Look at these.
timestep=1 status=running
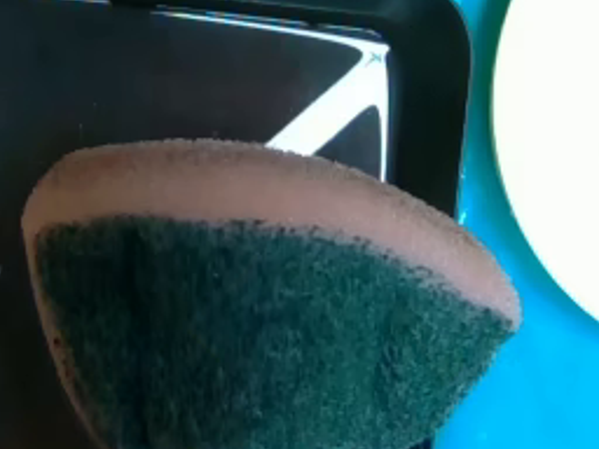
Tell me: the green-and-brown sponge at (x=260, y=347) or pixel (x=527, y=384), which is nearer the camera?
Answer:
The green-and-brown sponge at (x=260, y=347)
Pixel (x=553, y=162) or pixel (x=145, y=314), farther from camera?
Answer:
Pixel (x=553, y=162)
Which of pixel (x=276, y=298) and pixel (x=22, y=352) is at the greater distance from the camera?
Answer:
Pixel (x=22, y=352)
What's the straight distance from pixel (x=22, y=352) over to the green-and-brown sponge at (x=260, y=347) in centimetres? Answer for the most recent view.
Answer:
20.9 centimeters
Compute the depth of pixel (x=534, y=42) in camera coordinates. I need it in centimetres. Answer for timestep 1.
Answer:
28.0 centimeters
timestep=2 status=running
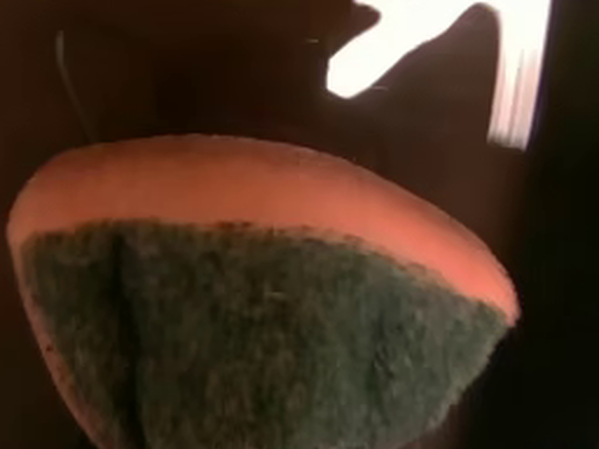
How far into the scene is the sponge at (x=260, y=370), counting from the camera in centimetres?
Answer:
7.9 centimeters
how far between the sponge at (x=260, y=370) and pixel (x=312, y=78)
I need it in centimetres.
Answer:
6.5 centimeters
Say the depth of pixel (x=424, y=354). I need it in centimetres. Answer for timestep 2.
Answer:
8.4 centimeters
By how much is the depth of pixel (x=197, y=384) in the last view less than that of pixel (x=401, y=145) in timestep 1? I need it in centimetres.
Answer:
20.5 centimeters
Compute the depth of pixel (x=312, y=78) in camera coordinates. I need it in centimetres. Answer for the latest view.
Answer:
13.0 centimeters
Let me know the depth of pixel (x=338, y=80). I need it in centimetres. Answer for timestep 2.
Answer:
13.0 centimeters
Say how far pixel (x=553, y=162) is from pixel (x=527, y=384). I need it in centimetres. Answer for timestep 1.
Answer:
8.5 centimeters
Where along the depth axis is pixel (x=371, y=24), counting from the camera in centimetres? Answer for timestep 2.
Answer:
12.9 centimeters
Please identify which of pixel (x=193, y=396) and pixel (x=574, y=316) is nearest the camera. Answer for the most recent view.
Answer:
Pixel (x=193, y=396)
